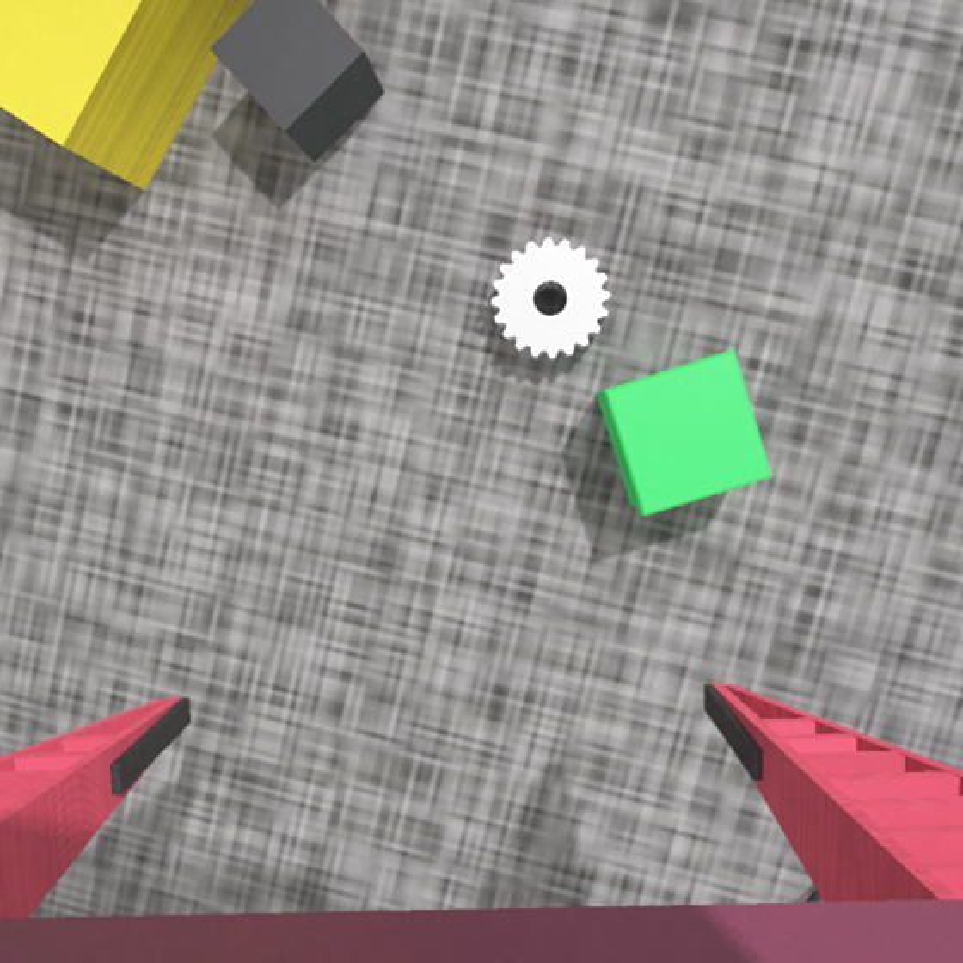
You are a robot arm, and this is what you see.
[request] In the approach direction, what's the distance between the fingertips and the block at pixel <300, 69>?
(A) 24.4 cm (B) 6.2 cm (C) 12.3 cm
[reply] B
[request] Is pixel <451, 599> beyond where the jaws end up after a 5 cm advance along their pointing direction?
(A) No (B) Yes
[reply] B
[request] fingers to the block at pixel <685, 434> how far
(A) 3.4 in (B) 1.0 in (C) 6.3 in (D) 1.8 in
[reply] A
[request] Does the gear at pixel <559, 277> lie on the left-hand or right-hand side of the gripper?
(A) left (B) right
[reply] B
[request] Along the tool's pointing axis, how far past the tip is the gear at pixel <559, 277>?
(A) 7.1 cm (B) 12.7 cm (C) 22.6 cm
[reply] A
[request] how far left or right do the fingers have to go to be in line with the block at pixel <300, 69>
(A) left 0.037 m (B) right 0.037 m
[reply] A
